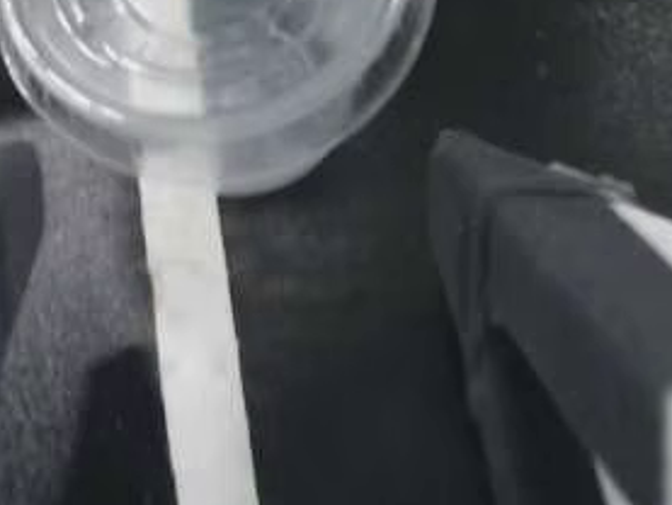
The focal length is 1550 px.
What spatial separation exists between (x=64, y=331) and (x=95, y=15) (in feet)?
0.125

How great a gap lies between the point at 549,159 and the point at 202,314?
4.3 centimetres

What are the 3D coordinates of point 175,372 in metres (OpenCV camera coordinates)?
(-0.017, 0.013, 0.169)

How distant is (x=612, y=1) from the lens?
0.599 feet

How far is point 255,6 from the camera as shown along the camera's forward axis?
0.502 ft

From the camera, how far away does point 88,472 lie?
166 mm

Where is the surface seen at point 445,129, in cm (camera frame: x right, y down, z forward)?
(1.2, -1.4, 17.7)

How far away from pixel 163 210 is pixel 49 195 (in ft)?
0.045

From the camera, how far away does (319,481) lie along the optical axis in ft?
0.537

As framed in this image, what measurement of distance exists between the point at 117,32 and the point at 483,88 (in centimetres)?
4.7

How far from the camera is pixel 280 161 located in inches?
6.23

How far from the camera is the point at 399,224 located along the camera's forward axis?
0.174 m

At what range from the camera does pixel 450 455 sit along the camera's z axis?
6.45 inches

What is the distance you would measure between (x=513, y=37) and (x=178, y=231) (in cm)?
4.5

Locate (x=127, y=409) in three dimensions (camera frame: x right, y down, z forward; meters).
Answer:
(-0.023, 0.017, 0.168)

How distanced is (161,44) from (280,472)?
0.047 m

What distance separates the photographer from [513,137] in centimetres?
17.7

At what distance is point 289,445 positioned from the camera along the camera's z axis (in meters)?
0.165
